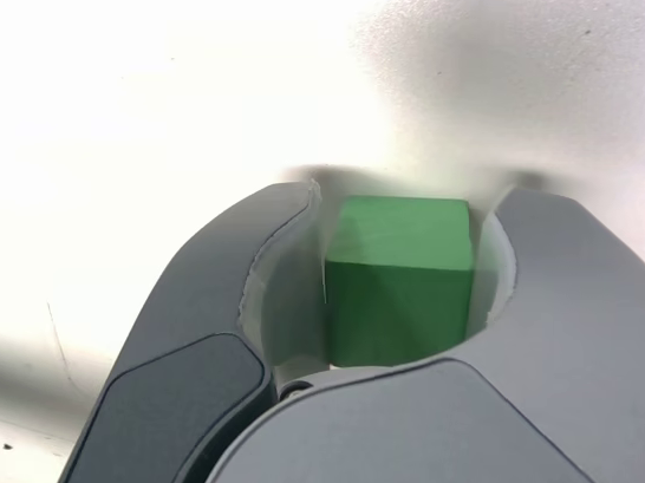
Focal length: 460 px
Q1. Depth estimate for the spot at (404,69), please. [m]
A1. approx. 0.133 m

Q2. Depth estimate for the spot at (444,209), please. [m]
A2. approx. 0.142 m

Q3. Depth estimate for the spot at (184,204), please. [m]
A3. approx. 0.173 m

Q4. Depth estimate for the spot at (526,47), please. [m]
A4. approx. 0.124 m

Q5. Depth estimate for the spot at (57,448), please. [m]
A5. approx. 0.291 m

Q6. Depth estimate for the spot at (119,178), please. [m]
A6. approx. 0.173 m

